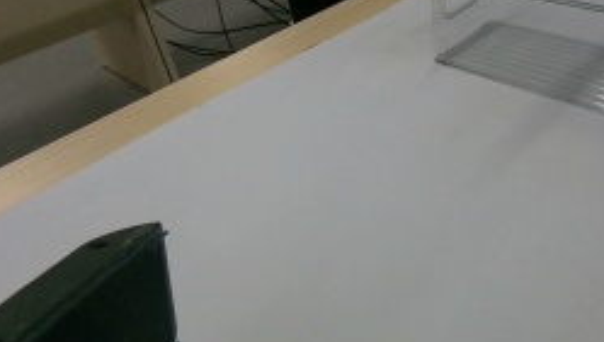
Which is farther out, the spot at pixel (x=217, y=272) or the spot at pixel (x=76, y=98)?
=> The spot at pixel (x=76, y=98)
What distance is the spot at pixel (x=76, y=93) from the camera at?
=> 2087 millimetres
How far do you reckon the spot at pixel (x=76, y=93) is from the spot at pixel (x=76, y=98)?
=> 44 millimetres
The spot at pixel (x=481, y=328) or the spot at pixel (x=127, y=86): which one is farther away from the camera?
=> The spot at pixel (x=127, y=86)
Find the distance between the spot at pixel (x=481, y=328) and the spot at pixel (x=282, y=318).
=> 98 millimetres
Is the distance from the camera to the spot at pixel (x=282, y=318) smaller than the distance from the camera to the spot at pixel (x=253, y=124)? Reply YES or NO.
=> YES
